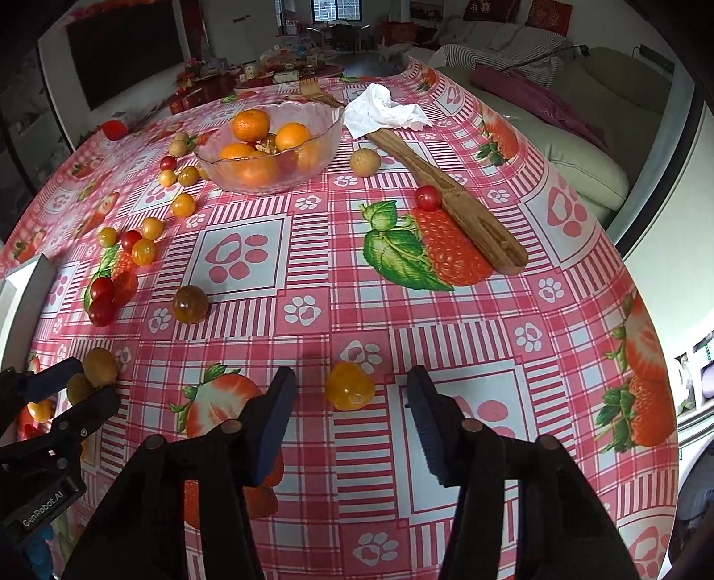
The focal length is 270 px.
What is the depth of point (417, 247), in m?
0.17
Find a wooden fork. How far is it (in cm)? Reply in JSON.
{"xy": [451, 203], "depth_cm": 17.9}
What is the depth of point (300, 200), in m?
0.20
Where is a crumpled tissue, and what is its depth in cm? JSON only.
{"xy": [384, 112], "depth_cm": 23.5}
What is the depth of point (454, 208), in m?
0.18
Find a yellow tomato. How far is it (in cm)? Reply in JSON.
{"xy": [350, 386], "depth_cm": 11.1}
